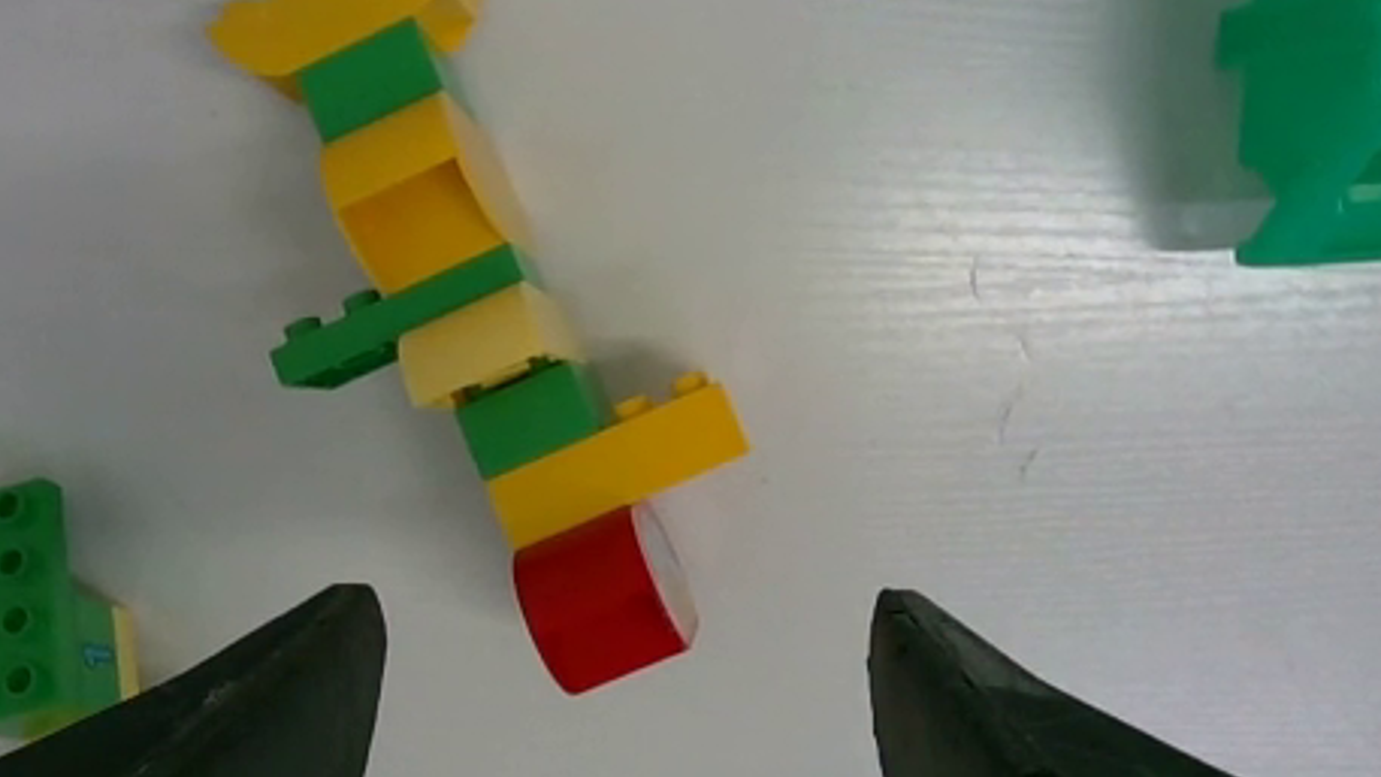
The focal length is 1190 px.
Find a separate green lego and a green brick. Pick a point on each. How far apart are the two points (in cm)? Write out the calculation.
Separate green lego: pixel (37, 645), depth: about 30.6 cm
Green brick: pixel (554, 403), depth: about 28.9 cm
Difference in the image plane: about 15.0 cm
Depth difference = 30.6 - 28.9 = 1.7 cm
Total distance = sqrt(difference in the image plane^2 + depth difference^2) = sqrt(15.0^2 + 1.7^2) = 15.1 cm
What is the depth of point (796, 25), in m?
0.308
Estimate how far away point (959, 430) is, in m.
0.335
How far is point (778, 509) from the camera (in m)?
0.341
